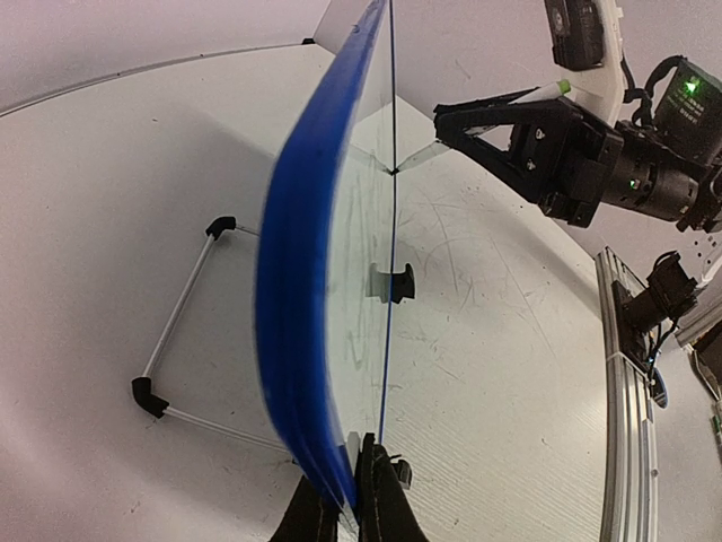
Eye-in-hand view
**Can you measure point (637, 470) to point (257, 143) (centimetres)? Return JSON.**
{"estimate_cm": 57.0}

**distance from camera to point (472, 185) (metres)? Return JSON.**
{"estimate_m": 0.564}

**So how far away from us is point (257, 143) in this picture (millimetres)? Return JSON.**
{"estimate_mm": 385}

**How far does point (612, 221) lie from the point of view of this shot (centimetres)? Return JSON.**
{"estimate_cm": 63.5}

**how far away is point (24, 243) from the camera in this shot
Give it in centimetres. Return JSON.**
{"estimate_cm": 19.9}

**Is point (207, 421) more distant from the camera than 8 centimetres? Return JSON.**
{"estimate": true}

